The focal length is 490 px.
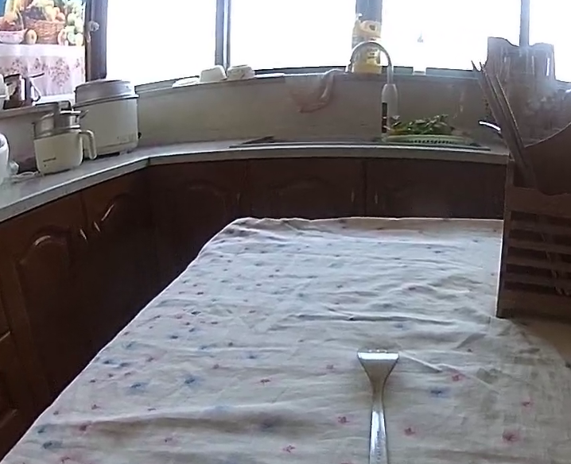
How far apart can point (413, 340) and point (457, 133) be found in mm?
1551

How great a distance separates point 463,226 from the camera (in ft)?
2.16

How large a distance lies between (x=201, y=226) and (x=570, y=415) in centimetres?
142.7

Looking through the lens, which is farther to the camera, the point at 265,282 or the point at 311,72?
the point at 311,72

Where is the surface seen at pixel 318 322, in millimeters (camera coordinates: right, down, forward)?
(27, 75, 403)

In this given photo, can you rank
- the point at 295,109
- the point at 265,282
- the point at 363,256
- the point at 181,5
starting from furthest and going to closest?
the point at 181,5 → the point at 295,109 → the point at 363,256 → the point at 265,282

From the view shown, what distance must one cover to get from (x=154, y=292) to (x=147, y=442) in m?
1.45

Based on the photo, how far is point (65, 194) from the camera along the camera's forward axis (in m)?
1.20

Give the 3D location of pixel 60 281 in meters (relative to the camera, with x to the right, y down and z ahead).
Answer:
(-0.582, 0.096, 1.171)

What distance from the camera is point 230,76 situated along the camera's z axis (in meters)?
2.09

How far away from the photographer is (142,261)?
1.57m

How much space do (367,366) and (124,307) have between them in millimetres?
1291

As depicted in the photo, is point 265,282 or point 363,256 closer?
point 265,282

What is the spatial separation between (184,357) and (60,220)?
96.7 cm

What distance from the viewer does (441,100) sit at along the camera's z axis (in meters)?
1.81

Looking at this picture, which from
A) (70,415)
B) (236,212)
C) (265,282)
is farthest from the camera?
(236,212)

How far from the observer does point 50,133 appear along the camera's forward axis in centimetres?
143.9

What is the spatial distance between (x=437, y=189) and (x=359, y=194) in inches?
9.02

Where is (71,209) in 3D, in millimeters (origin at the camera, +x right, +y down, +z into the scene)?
(-568, -84, 1219)

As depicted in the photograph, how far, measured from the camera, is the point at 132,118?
189.2 cm

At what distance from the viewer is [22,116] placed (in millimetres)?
1652

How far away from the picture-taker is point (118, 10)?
7.414 feet
